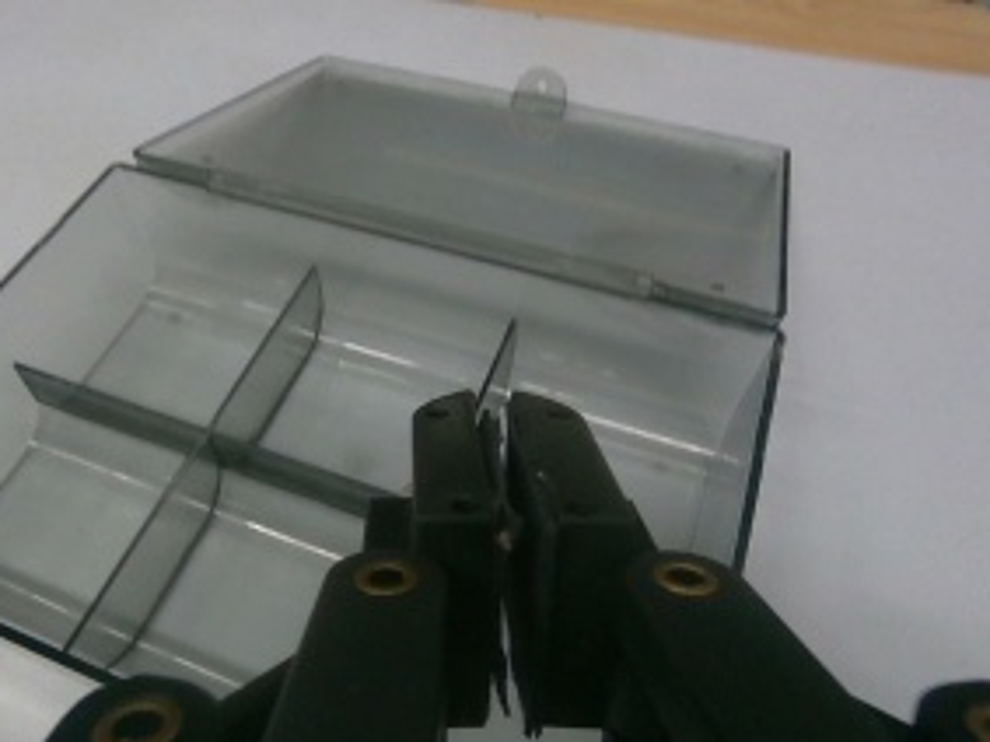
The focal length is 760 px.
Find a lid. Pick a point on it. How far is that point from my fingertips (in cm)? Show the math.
Where the fingertips would meet: at (475, 463), depth ≈ 11.2 cm
Lid: at (603, 201), depth ≈ 26.0 cm
Forward = object depth − fingertip depth = 26.0 − 11.2 = 14.8 cm
Right of the fingertips ≈ 5.6 cm
Down from the fingertips ≈ -8.1 cm
Distance = √(forward² + right² + down²) = √(14.8² + 5.6² + (-8.1)²) = 17.8 cm
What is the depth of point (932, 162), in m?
0.267
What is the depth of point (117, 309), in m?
0.230
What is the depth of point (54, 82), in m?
0.314
